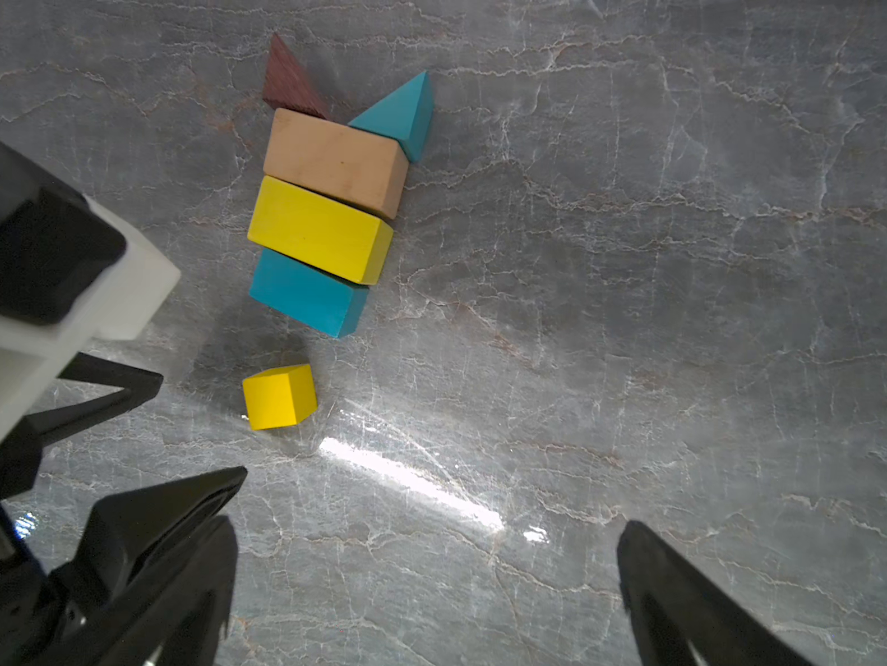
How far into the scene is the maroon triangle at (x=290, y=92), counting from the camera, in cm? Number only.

17.5

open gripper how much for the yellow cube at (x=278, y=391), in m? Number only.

0.034

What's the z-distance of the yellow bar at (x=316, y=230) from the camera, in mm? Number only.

177

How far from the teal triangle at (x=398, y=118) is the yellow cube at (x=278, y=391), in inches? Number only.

5.3

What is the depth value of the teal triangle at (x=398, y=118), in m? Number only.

0.170

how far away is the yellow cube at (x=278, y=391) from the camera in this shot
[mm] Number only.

192

